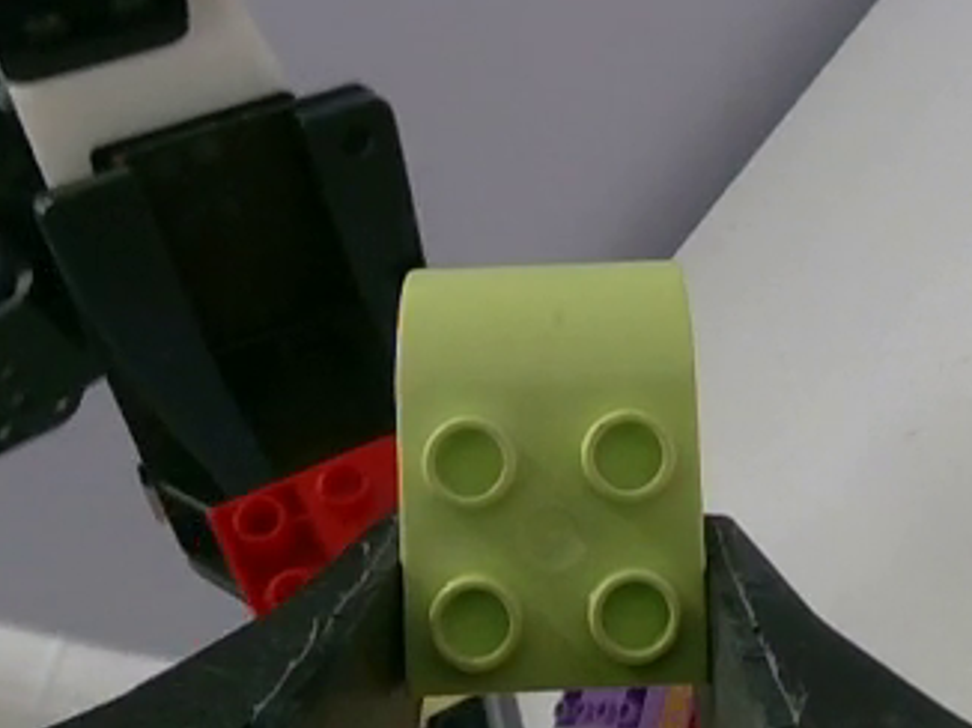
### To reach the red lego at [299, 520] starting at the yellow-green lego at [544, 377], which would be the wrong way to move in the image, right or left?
right

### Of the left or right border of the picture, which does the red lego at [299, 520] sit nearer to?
left

